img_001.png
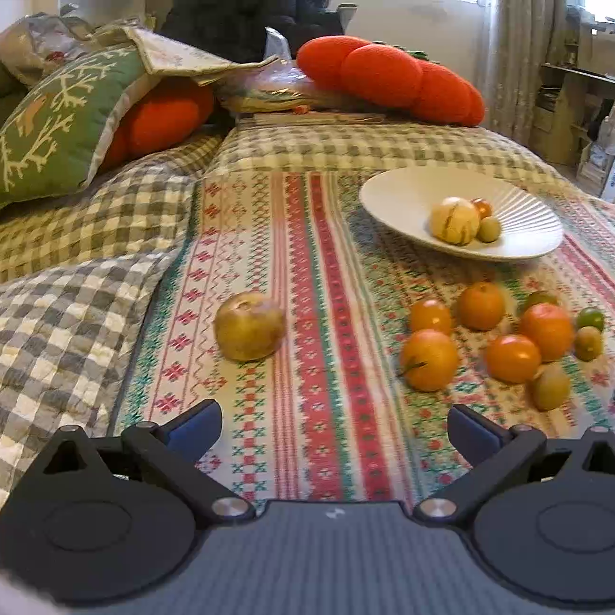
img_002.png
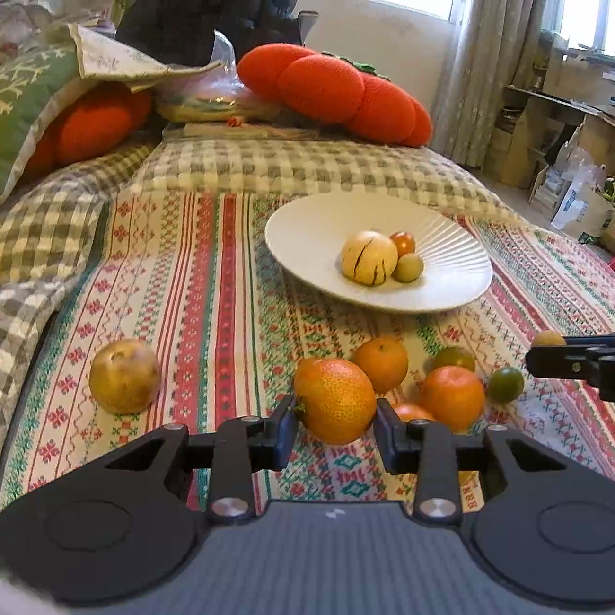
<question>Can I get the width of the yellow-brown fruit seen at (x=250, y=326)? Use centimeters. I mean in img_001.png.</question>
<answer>4.8</answer>
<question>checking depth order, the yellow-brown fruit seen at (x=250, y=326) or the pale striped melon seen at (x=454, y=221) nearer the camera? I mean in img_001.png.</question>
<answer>yellow-brown fruit</answer>
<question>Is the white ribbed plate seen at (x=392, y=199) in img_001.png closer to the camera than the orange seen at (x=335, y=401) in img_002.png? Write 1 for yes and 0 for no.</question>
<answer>0</answer>
